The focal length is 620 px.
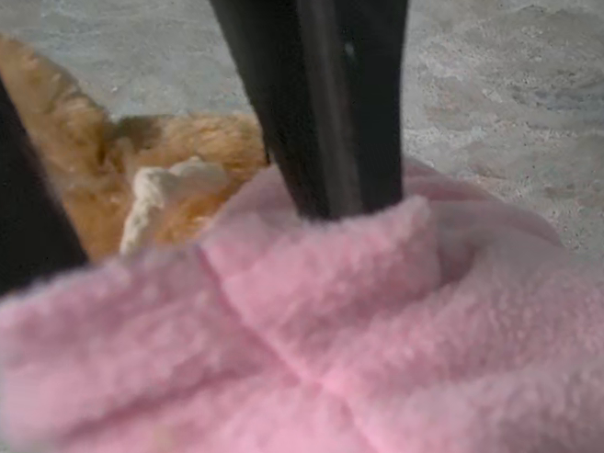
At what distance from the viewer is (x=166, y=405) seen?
69 mm

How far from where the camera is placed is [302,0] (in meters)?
0.076

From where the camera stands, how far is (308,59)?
7.7 cm

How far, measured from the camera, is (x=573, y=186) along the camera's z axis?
30.5 centimetres

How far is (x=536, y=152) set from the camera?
1.079 feet

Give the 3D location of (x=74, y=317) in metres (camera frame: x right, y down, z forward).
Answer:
(-0.019, 0.008, 0.068)

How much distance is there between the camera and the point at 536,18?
1.341 feet

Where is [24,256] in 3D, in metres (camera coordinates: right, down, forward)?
(-0.023, 0.003, 0.070)

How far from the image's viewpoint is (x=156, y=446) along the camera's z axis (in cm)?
6.9

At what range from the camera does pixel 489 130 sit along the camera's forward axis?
13.85 inches

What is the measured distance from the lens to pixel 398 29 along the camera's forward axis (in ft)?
0.245
